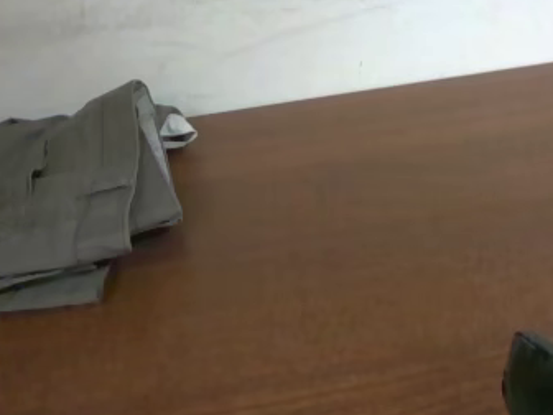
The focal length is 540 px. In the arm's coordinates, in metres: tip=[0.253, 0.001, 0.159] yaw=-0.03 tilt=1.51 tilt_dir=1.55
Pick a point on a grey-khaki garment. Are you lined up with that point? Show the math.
Grey-khaki garment: pixel (38, 191)
Where the gripper would land if lowered vertically: below the image
Gap right in the image ~ -0.193 m
Gap up in the image ~ 0.306 m
Image right, in the arm's axes = (cos(yaw), sin(yaw)) = (cos(-0.03), sin(-0.03)) = (1.000, -0.030)
Image up, in the arm's axes = (-sin(yaw), cos(yaw)) = (0.030, 1.000)
Move = gap right * image right + gap up * image up = -0.193 * (1.000, -0.030) + 0.306 * (0.030, 1.000) = (-0.184, 0.312) m
Goal = tip + move = (0.253, 0.001) + (-0.184, 0.312) = (0.069, 0.313) m
Length of the move = sqrt((-0.184)**2 + 0.312**2) = 0.362 m
Lined up (within 0.02 m)? 0.362 >= 0.02, so no
